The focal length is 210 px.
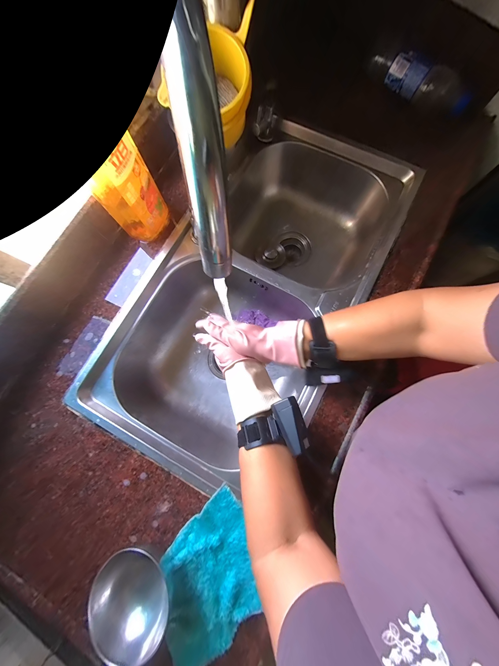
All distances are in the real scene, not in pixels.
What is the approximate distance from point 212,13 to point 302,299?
0.38m

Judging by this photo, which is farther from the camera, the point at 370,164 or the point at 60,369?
the point at 370,164

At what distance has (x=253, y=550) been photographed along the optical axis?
222 mm

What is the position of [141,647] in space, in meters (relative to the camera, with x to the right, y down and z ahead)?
(-0.135, 0.392, 0.262)

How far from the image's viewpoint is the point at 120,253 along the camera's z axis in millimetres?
419

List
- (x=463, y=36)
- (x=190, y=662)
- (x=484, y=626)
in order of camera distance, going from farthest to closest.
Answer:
(x=463, y=36), (x=190, y=662), (x=484, y=626)

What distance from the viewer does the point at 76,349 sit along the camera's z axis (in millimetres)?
387

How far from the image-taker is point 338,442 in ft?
1.14

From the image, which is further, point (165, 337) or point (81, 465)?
point (165, 337)

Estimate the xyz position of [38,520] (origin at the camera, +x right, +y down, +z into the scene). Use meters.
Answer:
(-0.339, 0.301, 0.338)

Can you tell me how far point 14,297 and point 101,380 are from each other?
0.18 metres

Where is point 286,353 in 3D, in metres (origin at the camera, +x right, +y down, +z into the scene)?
(0.055, 0.031, 0.315)

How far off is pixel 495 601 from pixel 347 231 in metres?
0.62

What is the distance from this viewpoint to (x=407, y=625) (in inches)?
4.82

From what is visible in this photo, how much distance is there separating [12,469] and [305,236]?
785 millimetres

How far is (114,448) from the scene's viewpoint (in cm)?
35.4

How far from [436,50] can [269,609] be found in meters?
1.00

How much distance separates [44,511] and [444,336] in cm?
61.8

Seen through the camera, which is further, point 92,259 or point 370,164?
point 370,164

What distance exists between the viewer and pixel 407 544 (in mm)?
140

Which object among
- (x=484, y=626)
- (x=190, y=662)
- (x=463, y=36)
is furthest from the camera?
(x=463, y=36)

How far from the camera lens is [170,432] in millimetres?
400

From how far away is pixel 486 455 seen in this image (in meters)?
0.15
